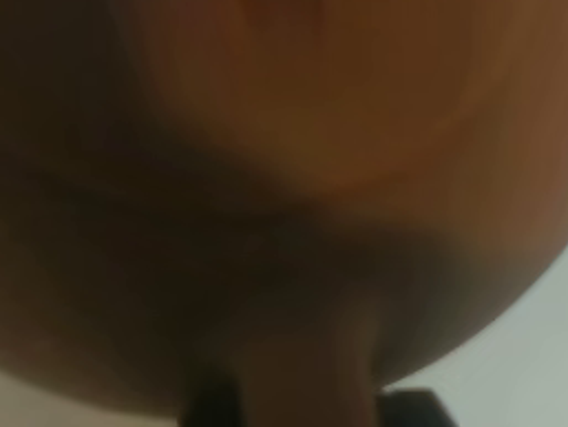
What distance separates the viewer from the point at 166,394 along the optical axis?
0.14 m

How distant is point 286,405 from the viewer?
0.340 feet

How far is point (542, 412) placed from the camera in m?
0.38

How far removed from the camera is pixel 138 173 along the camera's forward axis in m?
0.14
